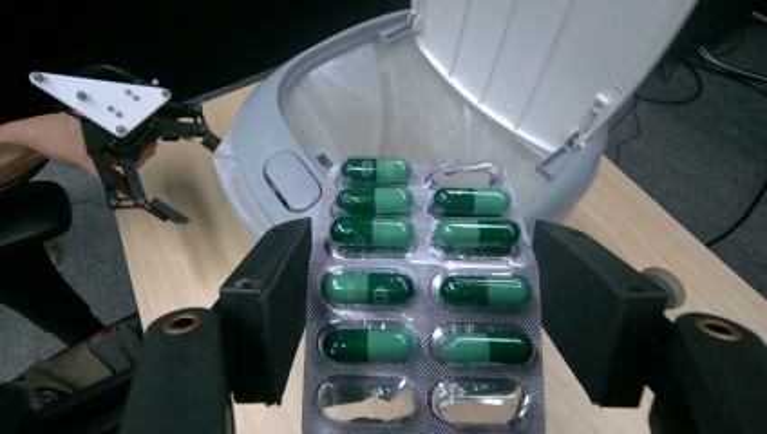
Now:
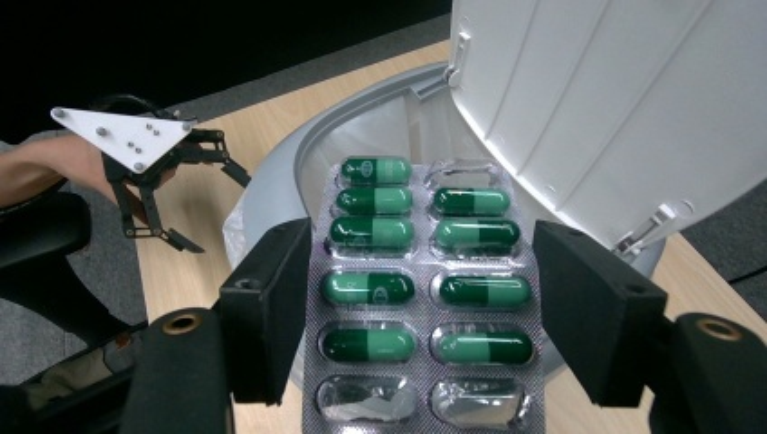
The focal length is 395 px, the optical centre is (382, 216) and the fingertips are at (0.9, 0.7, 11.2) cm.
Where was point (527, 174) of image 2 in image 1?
[487, 101]
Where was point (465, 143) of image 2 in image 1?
[432, 88]
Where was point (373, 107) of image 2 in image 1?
[346, 51]
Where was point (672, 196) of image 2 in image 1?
[604, 85]
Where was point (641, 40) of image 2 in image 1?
out of view
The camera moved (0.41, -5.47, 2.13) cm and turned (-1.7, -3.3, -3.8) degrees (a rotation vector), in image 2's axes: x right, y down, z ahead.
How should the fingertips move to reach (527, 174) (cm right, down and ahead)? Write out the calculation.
In image 1: (487, 101)
Lens distortion: small
Corrected for the turn = (487, 101) rotated by (1.7, 3.3, 3.8) degrees = (521, 94)
Disparity in y = 94 − 174 = -80 px
Pixels from centre = 94 − 216 = -122 px
Depth = (focal length × move down − pixels from centre × move ahead) ÷ disparity = (395 × (-5.47) − (-122) × 2.13) ÷ (-80) = (-2160.65 − (-259.86)) ÷ (-80) = -1900.79 ÷ (-80) = 23.8 cm
Right of the camera = (x − centre x) × depth ÷ focal length = (527 − 382) × 23.8 ÷ 395 = 8.7 cm
Down from the camera = (y − centre y) × depth ÷ focal length = (174 − 216) × 23.8 ÷ 395 = -2.5 cm
From the fingertips = (right, down, depth) − fingertips = (8.7, -2.5, 23.8) − (0.9, 0.7, 11.2) = (7.8, -3.2, 12.6) cm
Between the fingers? no
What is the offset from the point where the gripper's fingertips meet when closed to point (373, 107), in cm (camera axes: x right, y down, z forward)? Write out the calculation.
In image 1: (346, 51)
Lens distortion: small
Corrected for the turn = (346, 51) rotated by (1.7, 3.3, 3.8) degrees = (380, 36)
Disparity in y = 36 − 107 = -71 px
Pixels from centre = 36 − 216 = -180 px
Depth = (focal length × move down − pixels from centre × move ahead) ÷ disparity = (395 × (-5.47) − (-180) × 2.13) ÷ (-71) = (-2160.65 − (-383.4)) ÷ (-71) = -1777.25 ÷ (-71) = 25.0 cm
Right of the camera = (x − centre x) × depth ÷ focal length = (373 − 382) × 25.0 ÷ 395 = -0.6 cm
Down from the camera = (y − centre y) × depth ÷ focal length = (107 − 216) × 25.0 ÷ 395 = -6.9 cm
From the fingertips = (right, down, depth) − fingertips = (-0.6, -6.9, 25.0) − (0.9, 0.7, 11.2) = (-1.5, -7.6, 13.8) cm
Between the fingers? no
